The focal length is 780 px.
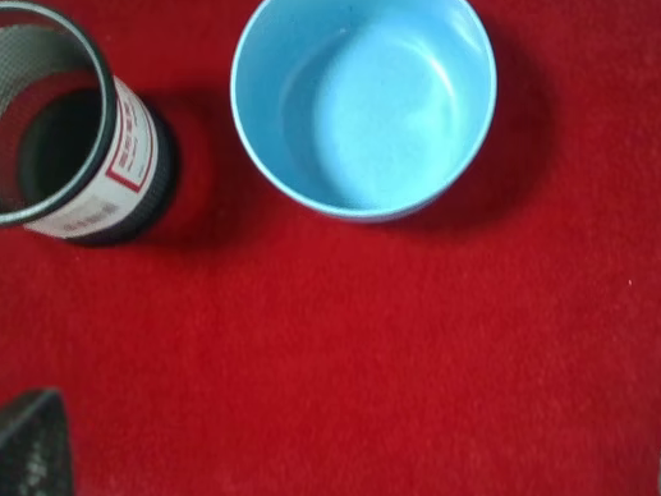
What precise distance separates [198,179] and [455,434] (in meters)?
0.176

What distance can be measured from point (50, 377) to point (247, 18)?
8.04 inches

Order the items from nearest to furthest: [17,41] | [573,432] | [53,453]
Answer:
1. [53,453]
2. [17,41]
3. [573,432]

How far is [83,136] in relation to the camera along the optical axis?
38.4 centimetres

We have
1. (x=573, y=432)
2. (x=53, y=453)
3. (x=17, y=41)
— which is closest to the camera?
(x=53, y=453)

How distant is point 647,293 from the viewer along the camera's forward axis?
367mm

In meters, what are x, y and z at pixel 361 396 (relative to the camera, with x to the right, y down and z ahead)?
(0.015, 0.071, 0.372)

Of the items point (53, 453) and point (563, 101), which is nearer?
point (53, 453)

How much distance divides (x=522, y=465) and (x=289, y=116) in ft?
0.657

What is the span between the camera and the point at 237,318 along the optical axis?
0.381 meters

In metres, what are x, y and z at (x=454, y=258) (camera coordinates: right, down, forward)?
(0.060, 0.005, 0.376)

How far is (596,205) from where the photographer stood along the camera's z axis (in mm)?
374

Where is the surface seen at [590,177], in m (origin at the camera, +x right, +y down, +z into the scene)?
(0.125, -0.034, 0.376)

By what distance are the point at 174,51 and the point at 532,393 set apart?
0.805 ft

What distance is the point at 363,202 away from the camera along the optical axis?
38.1 cm

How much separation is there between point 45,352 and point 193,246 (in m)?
0.088

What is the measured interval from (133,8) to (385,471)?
265 mm

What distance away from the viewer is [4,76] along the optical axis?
0.335 metres

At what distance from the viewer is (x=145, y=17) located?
1.329 ft

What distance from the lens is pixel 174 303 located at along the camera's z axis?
1.263 ft

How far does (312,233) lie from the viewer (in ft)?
1.258

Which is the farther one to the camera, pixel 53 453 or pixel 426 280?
pixel 426 280
